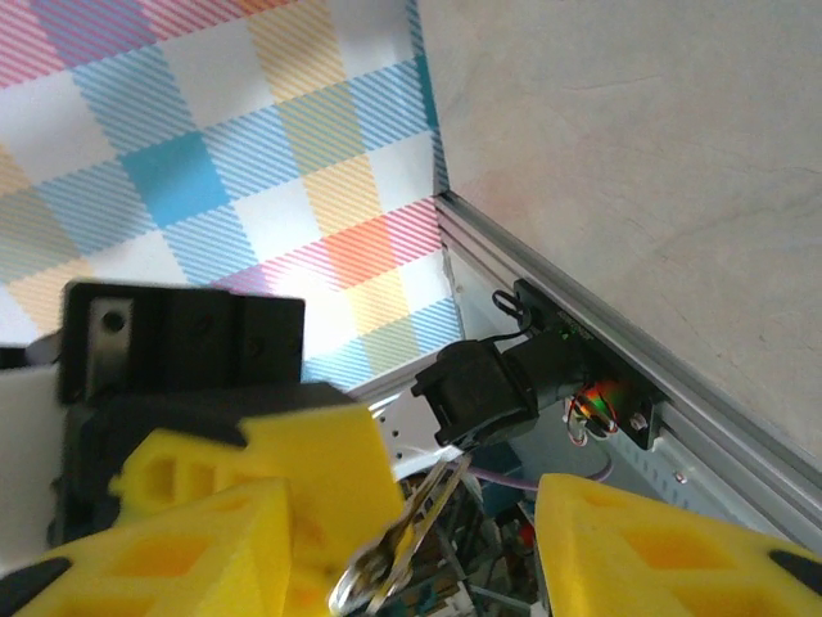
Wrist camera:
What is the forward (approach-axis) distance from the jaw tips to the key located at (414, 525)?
0.6 centimeters
